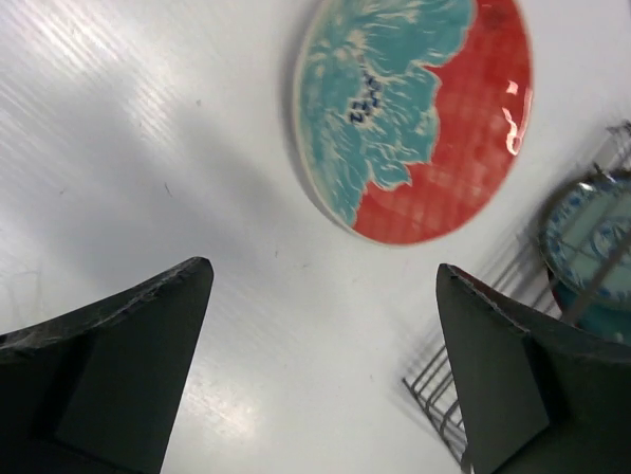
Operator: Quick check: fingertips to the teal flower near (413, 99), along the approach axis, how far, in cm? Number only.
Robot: 19
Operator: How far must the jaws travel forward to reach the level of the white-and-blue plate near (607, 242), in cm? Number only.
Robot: 16
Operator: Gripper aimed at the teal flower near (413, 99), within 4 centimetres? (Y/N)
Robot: N.
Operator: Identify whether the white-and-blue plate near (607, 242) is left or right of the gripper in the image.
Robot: right
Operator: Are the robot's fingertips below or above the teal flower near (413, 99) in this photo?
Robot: Below.
